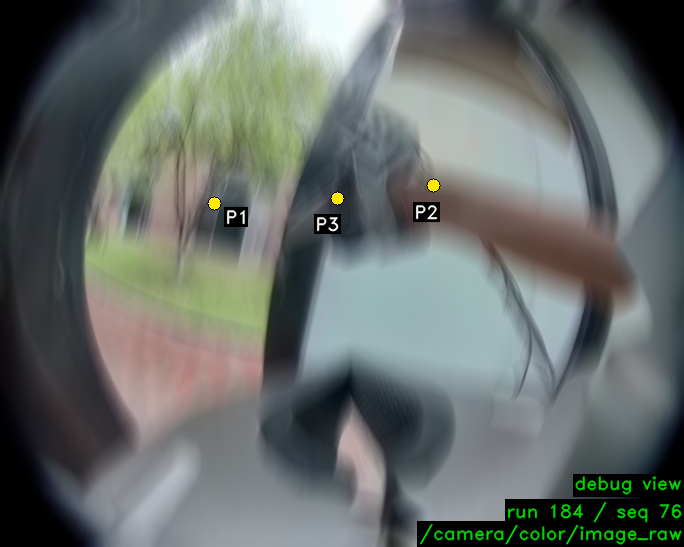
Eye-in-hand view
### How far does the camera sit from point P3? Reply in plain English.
Close to 0.17 m.

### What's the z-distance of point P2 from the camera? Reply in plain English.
It's about 0.14 m away.

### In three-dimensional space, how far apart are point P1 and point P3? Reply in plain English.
Estimated: 7.92 m.

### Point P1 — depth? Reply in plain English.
Around 5.26 m.

